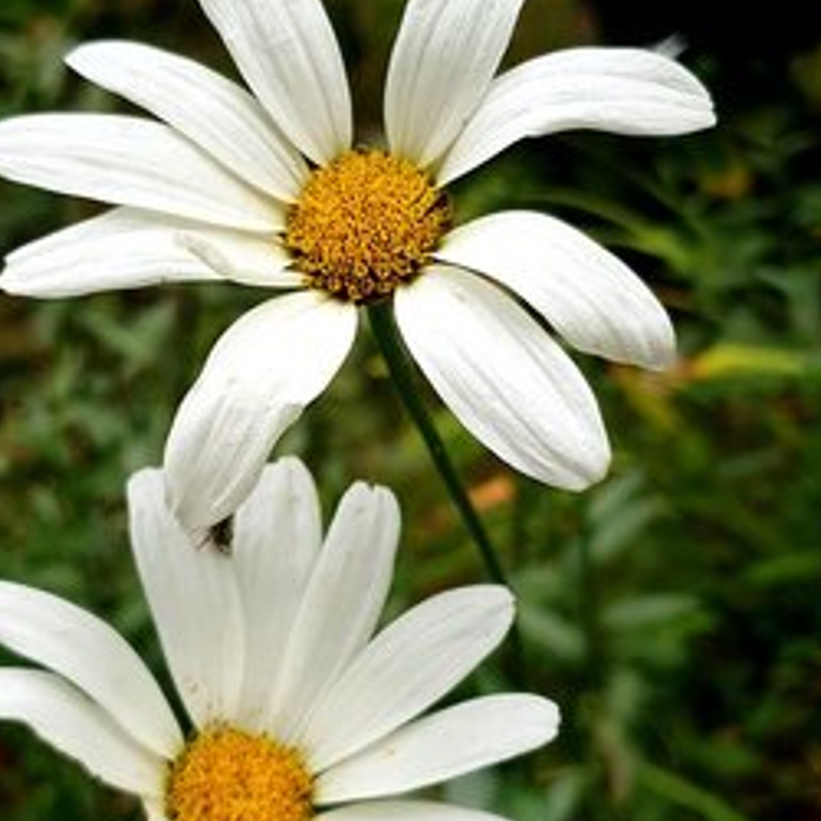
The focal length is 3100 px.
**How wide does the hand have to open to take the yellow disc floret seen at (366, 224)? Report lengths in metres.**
The yellow disc floret seen at (366, 224): about 0.015 m.

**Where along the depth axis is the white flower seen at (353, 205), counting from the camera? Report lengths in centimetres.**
It's roughly 29.4 cm from the lens.

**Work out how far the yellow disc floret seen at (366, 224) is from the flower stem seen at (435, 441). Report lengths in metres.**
About 0.028 m apart.

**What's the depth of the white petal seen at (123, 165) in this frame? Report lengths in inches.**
Looks like 11.3 in.

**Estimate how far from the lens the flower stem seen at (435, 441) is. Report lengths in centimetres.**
That's 27.3 cm.

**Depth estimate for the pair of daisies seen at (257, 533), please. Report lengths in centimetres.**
Its depth is about 30.5 cm.

